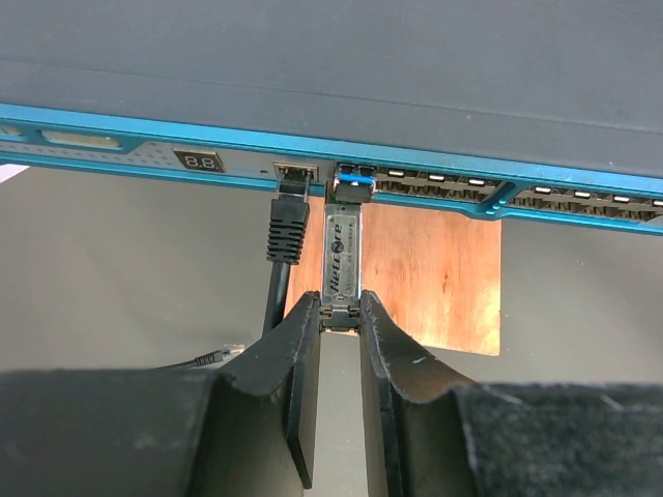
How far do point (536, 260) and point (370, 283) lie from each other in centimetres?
18.9

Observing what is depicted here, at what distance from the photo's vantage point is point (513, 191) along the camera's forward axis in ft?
0.451

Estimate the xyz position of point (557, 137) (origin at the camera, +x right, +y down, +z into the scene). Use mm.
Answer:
(72, -36, 130)

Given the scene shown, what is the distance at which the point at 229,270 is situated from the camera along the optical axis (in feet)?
1.355

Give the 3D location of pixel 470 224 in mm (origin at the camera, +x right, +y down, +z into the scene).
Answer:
(145, -27, 439)

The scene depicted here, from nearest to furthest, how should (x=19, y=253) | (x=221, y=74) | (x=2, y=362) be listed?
(x=221, y=74) < (x=2, y=362) < (x=19, y=253)

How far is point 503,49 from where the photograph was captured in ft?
0.451

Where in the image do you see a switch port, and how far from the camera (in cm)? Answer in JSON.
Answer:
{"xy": [295, 169], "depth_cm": 14.8}

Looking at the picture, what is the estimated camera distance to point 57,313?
0.388m

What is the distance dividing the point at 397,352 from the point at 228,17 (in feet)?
0.403

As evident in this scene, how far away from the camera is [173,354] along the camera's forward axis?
0.384m

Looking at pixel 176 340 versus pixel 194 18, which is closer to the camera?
pixel 194 18

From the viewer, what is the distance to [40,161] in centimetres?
16.0

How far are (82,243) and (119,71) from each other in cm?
34.4

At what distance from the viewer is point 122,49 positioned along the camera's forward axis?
0.131m

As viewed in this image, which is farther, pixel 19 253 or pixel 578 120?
pixel 19 253

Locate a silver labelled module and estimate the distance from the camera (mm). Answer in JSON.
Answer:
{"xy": [343, 253], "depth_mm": 143}

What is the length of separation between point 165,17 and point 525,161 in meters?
0.128

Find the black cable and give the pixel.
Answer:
(276,294)

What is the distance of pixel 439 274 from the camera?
418 mm
